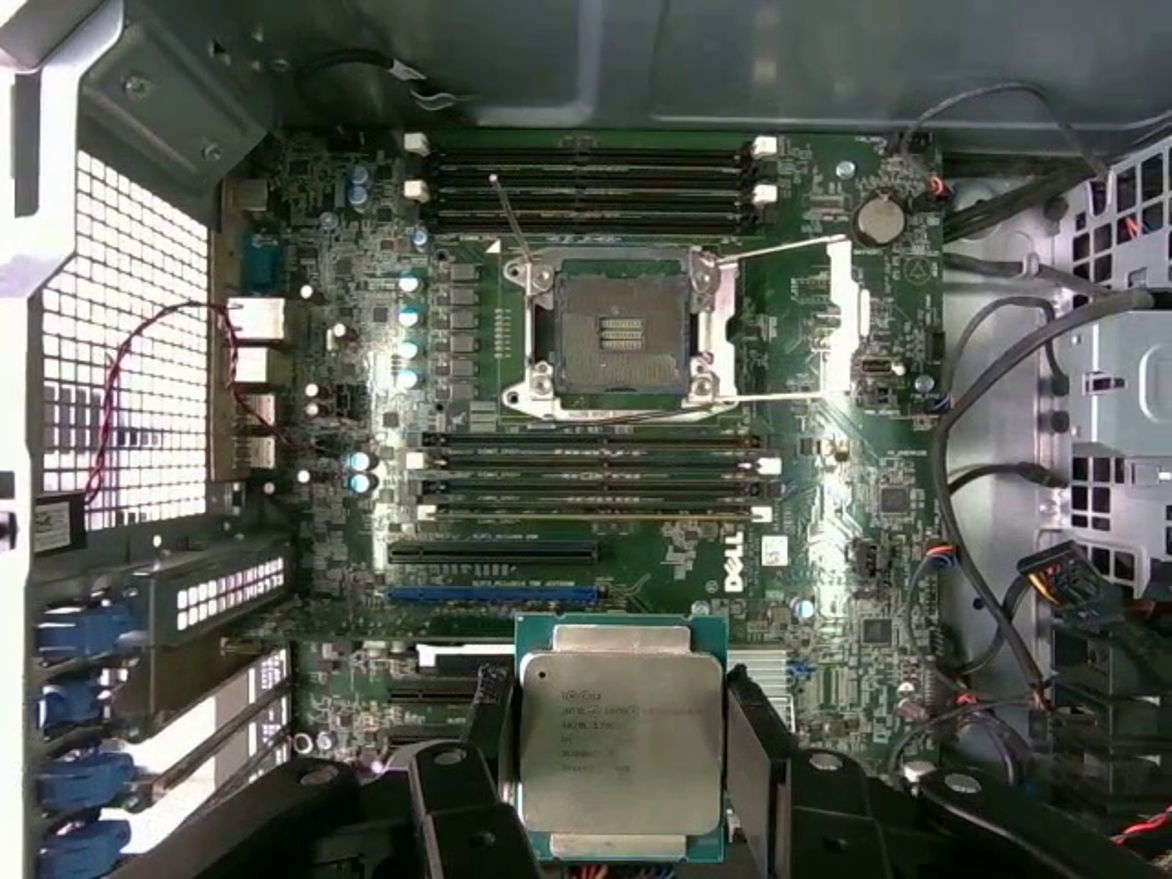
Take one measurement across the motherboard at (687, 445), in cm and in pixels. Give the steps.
Actual size ≈ 28.7 cm
Edges: (268, 447), (928, 444)
Size in the image = √((928 - 268)² + (447 - 444)²) = 660 px
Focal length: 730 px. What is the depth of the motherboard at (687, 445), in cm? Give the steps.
Depth = focal length × actual size / size in the image = 730 × 28.7 / 660 = 31.7 cm
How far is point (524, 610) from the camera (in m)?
0.307
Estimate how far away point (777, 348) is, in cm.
32.0
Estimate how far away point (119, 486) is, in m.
0.226
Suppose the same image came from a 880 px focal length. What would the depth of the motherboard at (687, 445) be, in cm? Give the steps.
Depth = focal length × actual size / size in the image = 880 × 28.7 / 660 = 38.3 cm
